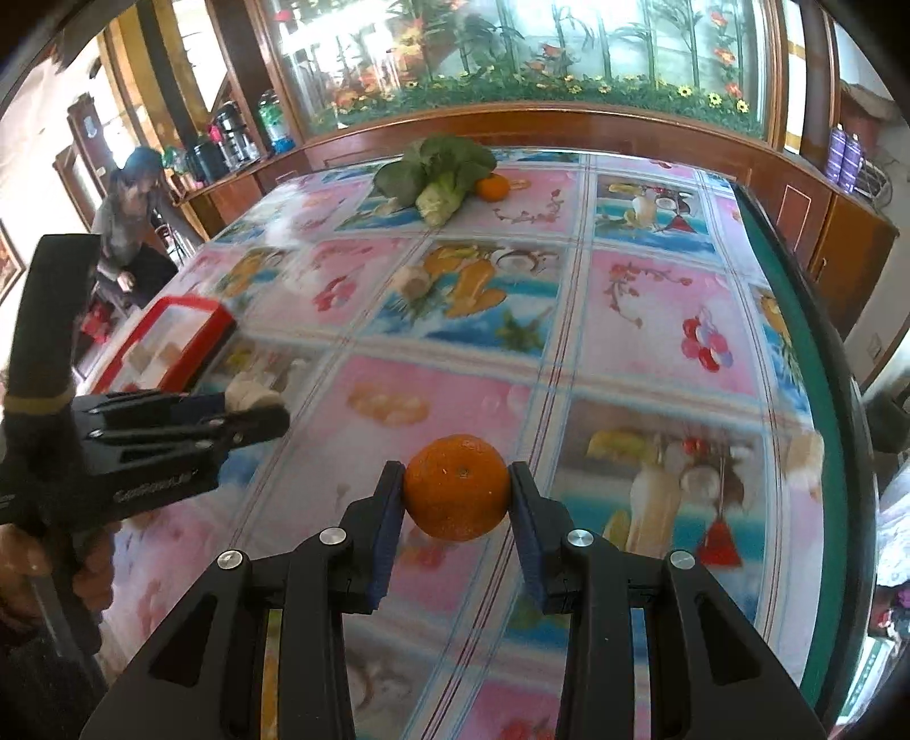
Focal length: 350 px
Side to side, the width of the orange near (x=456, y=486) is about 3.3 cm.
